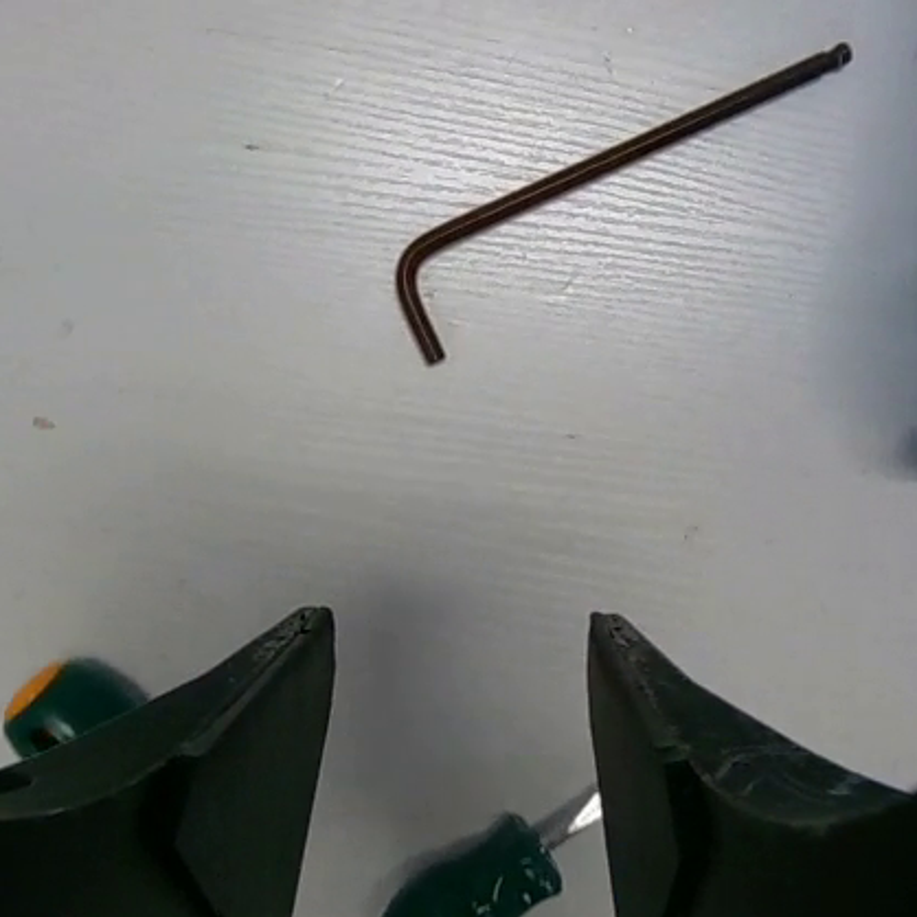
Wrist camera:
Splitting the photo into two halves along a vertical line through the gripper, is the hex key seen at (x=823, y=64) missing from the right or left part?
left

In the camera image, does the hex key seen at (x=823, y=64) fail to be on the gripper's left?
yes

